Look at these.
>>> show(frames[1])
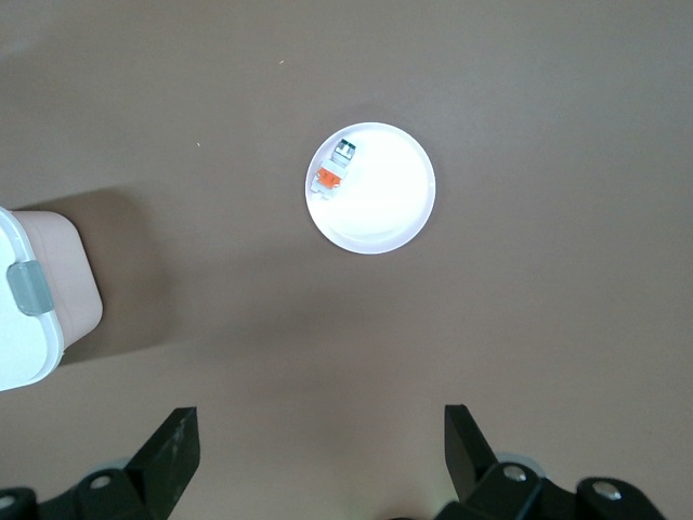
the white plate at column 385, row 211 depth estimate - 61.5 centimeters
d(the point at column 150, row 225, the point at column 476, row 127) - 50.6 centimeters
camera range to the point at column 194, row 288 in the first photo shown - 65.4 centimeters
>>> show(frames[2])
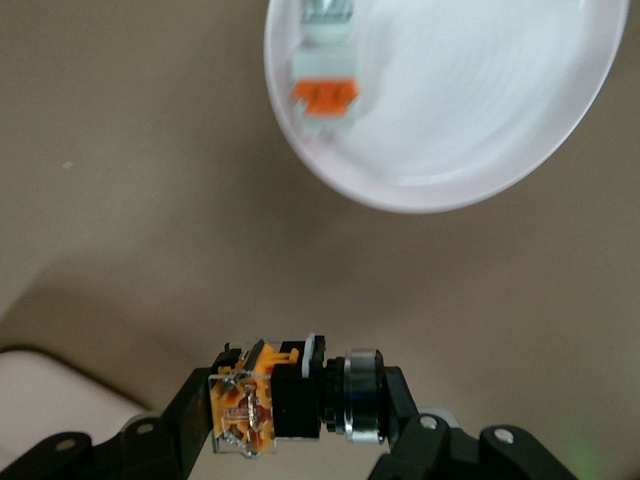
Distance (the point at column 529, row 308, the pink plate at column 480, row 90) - 19.6 centimeters
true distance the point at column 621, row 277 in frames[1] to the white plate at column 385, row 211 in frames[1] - 36.8 centimeters
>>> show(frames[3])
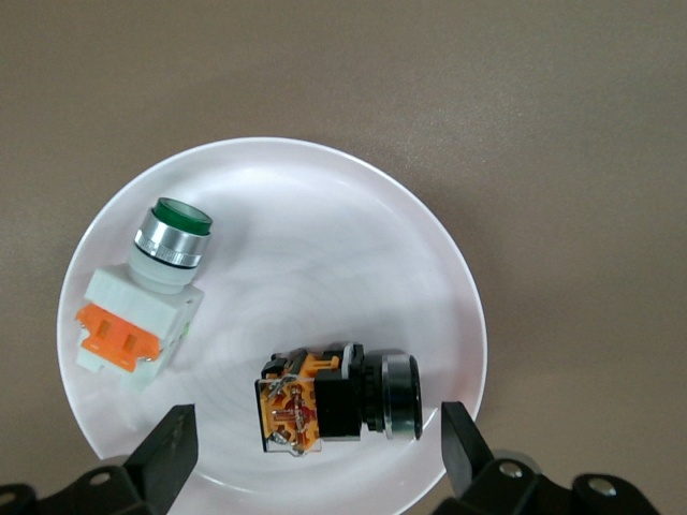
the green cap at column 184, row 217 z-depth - 16.7 centimeters
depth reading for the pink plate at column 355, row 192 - 17.8 centimeters
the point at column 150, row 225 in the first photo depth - 63.7 centimeters
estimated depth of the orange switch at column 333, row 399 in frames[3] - 17.0 centimeters
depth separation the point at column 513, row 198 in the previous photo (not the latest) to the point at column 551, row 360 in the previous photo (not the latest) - 9.0 centimeters
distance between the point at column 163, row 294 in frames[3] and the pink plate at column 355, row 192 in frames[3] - 9.1 centimeters
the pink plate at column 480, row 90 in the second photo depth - 23.1 centimeters
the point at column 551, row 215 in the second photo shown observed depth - 27.8 centimeters
